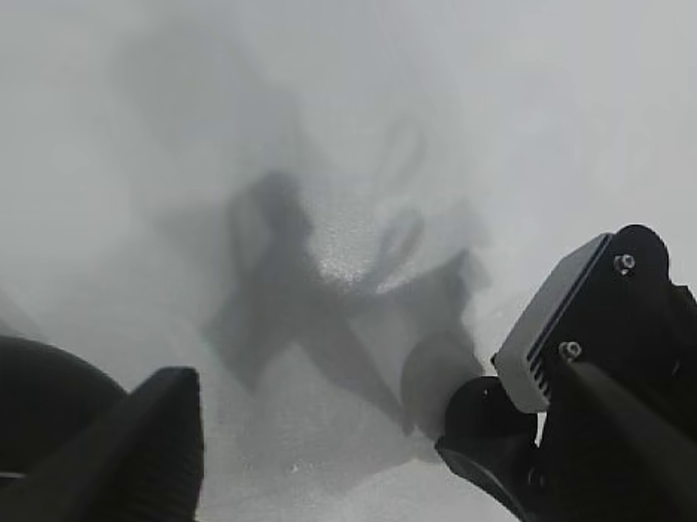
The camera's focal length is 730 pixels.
The distance between the camera and point (346, 414) comes out to 34.6 cm.
Looking through the camera, point (125, 78) is about 29.5 cm away.
Checking point (32, 293) against point (145, 433), the farther from the camera turns out to be point (32, 293).
Measured from the camera, the farther of point (231, 464) and point (611, 449) is point (231, 464).
Point (32, 293) lies at a distance from point (611, 449) of about 23.8 cm.
